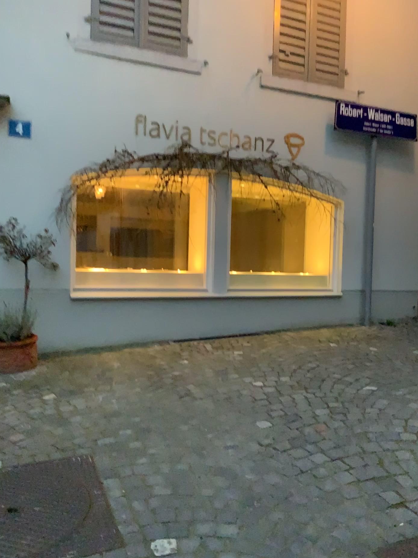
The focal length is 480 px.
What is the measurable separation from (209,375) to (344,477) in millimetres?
1639

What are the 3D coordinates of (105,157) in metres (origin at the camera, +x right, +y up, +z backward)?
(-1.02, 1.21, -4.72)

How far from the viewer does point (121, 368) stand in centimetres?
400

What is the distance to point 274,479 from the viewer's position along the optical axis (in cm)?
236

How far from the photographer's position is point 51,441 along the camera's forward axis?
271 cm

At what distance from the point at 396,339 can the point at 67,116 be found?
3965mm

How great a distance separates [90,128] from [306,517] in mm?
3933

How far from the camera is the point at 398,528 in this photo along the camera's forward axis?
6.59ft

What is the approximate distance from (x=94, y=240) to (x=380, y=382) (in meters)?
3.04

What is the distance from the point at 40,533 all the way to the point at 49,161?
136 inches

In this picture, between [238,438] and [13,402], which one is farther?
[13,402]

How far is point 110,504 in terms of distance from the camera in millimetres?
2134

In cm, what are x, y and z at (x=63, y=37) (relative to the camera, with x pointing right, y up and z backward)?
(-138, 229, -450)

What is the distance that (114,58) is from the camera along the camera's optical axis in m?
4.72

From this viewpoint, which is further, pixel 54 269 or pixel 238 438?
pixel 54 269

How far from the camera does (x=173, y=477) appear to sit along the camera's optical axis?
2360 mm

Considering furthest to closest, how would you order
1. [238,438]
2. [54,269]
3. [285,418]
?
[54,269], [285,418], [238,438]

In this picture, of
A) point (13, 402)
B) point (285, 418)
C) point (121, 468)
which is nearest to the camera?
point (121, 468)

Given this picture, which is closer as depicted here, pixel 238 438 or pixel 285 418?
pixel 238 438

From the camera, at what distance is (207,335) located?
5.00m

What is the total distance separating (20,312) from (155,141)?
7.05 feet

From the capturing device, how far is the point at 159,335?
4.91 metres

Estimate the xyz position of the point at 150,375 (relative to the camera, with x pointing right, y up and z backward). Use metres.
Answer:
(-0.47, -0.78, -3.84)
